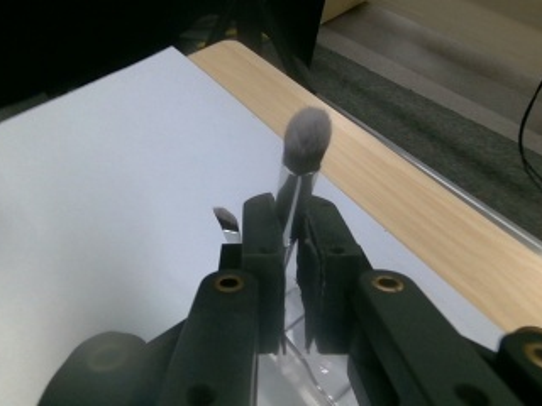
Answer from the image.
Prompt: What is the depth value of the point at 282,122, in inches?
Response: 18.0

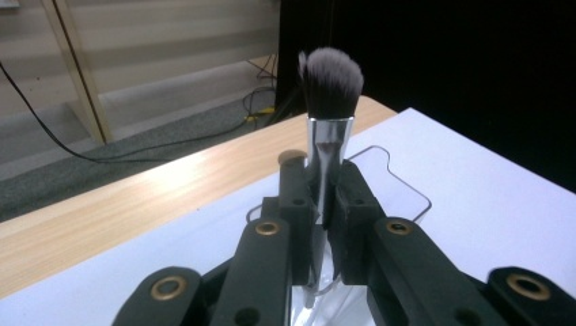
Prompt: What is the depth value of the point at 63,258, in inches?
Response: 10.1

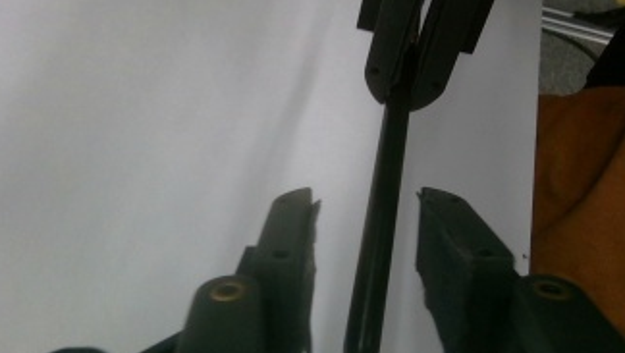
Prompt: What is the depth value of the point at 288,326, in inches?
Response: 3.0

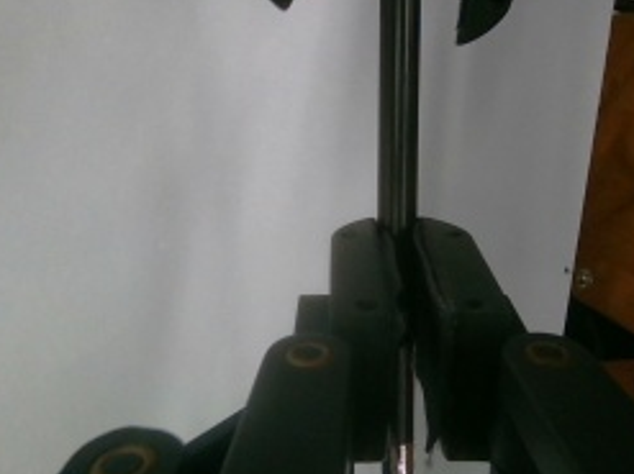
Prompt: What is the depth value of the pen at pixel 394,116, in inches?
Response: 3.3

